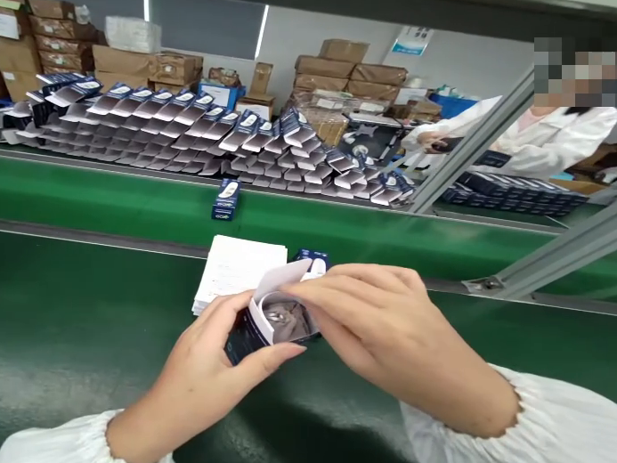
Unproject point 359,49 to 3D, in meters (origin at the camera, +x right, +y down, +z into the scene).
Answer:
(0.480, -2.549, 3.260)

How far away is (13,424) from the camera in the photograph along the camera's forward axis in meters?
0.195

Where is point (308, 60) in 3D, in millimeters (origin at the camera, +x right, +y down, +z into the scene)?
(-29, -2079, 2696)

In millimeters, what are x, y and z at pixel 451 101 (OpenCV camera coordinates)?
(1501, -1930, 3749)

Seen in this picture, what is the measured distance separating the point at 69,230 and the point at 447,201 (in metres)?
1.084

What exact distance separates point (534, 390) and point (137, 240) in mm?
485

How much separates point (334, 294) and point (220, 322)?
3.32 inches

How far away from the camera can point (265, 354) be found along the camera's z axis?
0.622 ft

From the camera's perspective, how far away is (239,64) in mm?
3457

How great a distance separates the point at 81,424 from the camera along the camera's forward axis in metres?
0.157

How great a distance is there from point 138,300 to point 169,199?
36.3cm

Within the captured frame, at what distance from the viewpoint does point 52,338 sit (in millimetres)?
260

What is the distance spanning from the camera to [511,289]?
23.69 inches

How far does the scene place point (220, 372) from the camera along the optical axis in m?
0.176

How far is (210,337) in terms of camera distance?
0.184 m

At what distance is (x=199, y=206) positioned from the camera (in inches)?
23.78

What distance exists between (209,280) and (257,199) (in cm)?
41.9
